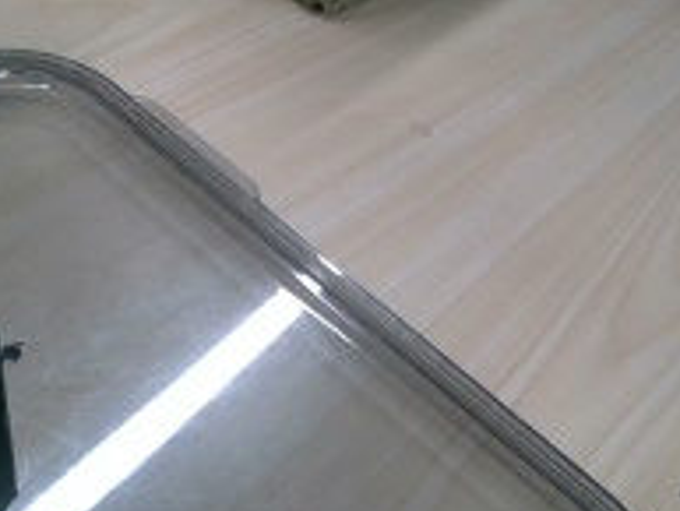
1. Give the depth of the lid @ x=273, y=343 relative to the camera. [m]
About 0.162 m
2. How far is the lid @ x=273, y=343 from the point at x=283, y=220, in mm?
About 37 mm
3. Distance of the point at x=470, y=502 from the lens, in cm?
About 15.1 cm
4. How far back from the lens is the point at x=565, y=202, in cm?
About 22.2 cm
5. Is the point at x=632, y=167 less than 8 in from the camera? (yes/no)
No
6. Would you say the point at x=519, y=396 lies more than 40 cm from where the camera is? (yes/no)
No
